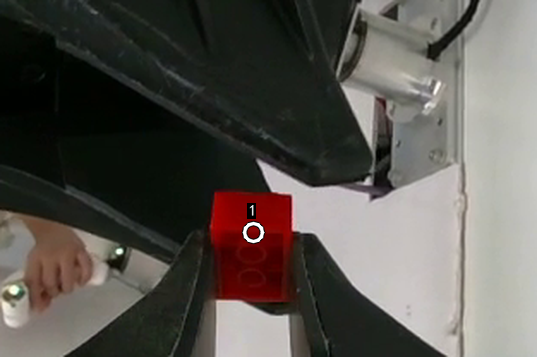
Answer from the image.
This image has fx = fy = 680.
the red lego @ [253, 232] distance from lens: 13.1 cm.
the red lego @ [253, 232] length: 2.2 cm.
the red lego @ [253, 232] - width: 1.5 cm.
